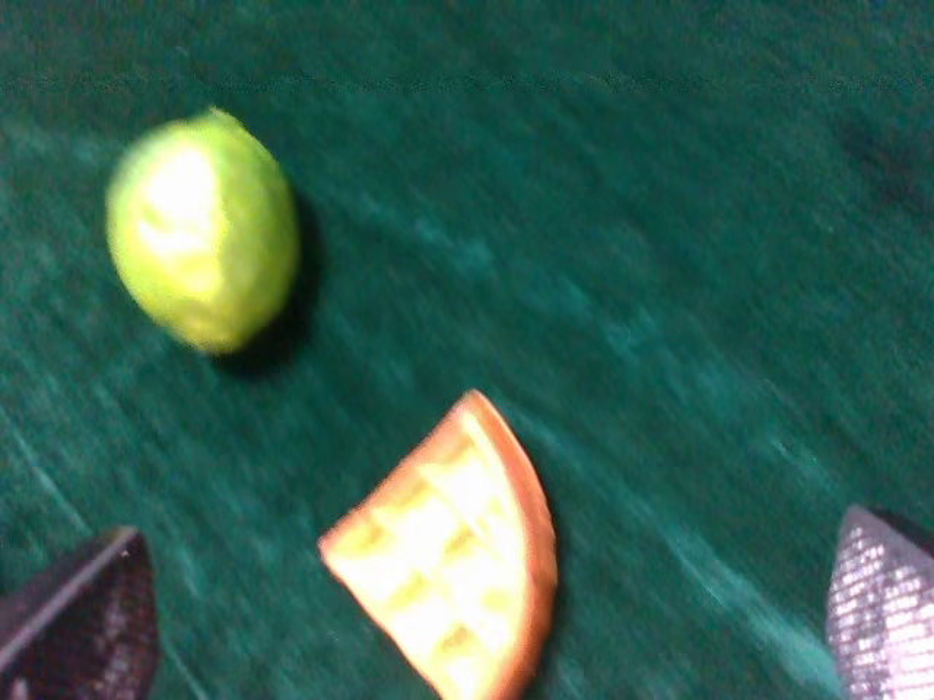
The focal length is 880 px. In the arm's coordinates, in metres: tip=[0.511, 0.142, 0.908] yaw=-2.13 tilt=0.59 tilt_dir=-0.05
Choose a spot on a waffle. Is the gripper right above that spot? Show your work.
Waffle: pixel (445, 554)
Going straight down, the gripper lands at: (653, 505)
Offset right in the image ≈ -0.069 m
Offset up in the image ≈ -0.017 m
Image right, in the arm's axes = (cos(yaw), sin(yaw)) = (cos(-2.13), sin(-2.13)) = (-0.531, -0.848)
Image up, in the arm's axes = (-sin(yaw), cos(yaw)) = (0.848, -0.531)
Move = offset right × image right + offset up × image up = -0.069 × (-0.531, -0.848) + (-0.017) × (0.848, -0.531) = (0.022, 0.068) m
Target = tip + move = (0.511, 0.142) + (0.022, 0.068) = (0.533, 0.210) m
Length of the move = √(0.022² + 0.068²) = 0.071 m
Lined up (within 0.02 m)? 0.071 ≥ 0.02, so no
